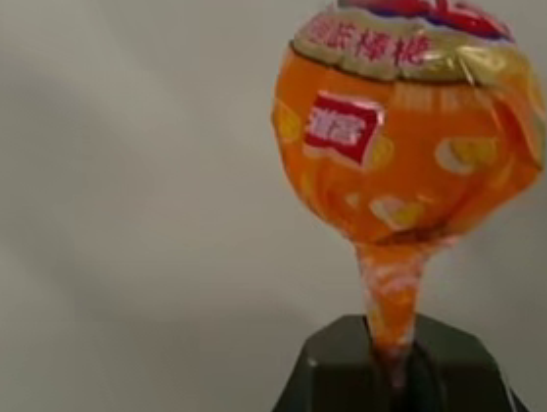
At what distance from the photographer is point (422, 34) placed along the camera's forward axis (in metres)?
0.085

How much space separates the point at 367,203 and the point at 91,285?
2.10 inches

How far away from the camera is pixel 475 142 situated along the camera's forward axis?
0.267 ft

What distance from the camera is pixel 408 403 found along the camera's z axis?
0.256ft

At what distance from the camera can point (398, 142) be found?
0.082m

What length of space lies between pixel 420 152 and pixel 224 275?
47 mm

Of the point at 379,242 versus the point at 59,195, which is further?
the point at 59,195

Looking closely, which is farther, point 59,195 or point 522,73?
point 59,195

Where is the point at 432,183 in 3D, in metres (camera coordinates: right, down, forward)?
(0.017, -0.002, 0.081)

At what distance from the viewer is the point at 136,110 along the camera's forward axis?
0.417 feet

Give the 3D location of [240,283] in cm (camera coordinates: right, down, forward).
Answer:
(-0.5, 1.2, 11.9)

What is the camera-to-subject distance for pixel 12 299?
11.8 cm

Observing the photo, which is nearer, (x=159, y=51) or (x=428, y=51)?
(x=428, y=51)

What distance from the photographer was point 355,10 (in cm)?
9.0

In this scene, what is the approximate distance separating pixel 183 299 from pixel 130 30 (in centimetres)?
4.5

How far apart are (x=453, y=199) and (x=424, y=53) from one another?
1.6 centimetres

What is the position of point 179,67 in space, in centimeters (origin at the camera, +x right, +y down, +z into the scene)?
(-1.5, -2.2, 12.9)

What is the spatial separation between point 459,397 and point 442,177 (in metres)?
0.023

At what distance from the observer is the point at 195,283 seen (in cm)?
11.9

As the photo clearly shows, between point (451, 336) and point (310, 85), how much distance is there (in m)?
0.032

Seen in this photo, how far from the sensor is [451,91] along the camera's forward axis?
0.268 feet
